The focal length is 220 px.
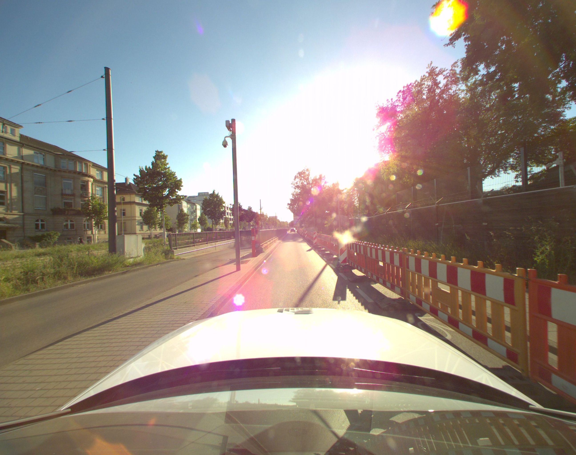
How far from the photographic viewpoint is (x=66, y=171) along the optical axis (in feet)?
128

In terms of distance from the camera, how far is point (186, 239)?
1490 centimetres

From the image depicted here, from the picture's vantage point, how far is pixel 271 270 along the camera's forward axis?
7779 millimetres

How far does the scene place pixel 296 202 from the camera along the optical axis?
3146 inches

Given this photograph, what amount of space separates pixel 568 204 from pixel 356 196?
1879 inches

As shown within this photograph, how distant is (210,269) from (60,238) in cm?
4820

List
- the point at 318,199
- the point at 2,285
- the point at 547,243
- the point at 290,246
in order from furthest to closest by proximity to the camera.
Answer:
the point at 318,199, the point at 290,246, the point at 2,285, the point at 547,243

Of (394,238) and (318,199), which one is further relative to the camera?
(318,199)

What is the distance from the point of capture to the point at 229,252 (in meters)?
17.3

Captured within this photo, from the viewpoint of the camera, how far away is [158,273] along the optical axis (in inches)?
322

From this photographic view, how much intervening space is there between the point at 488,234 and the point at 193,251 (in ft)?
51.9

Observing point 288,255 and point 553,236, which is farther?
point 288,255

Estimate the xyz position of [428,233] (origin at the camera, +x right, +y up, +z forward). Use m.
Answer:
(6.41, -0.33, 10.12)

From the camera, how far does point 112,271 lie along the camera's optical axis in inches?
326

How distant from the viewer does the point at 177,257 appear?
12.7 m

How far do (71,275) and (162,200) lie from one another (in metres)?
8.02

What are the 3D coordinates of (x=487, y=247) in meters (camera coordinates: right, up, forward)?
(6.22, -0.67, 6.87)

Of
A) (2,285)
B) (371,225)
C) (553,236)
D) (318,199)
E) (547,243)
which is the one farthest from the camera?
(318,199)

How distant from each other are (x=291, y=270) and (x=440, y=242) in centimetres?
563

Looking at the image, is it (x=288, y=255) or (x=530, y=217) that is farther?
(x=288, y=255)

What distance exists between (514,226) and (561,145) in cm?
387

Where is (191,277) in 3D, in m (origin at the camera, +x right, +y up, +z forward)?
(-3.37, -1.70, 7.24)

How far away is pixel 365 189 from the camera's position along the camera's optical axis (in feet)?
174
